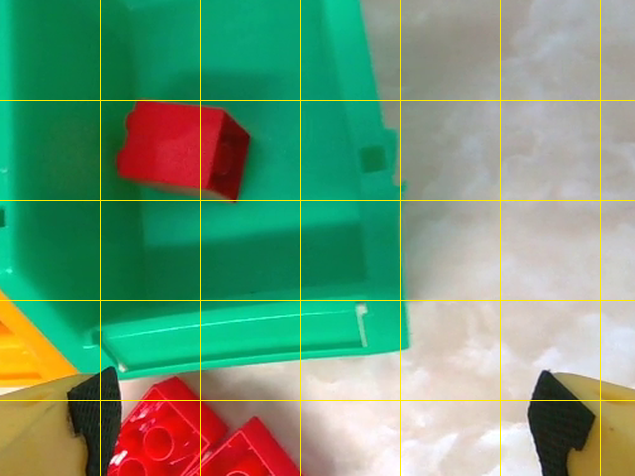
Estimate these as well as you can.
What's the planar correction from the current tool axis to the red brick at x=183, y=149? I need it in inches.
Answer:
left 2.0, up 0.5
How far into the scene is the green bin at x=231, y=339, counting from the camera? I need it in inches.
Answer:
6.8
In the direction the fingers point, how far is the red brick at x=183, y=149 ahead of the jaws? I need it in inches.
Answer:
4.4
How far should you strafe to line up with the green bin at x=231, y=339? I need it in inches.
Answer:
left 1.2
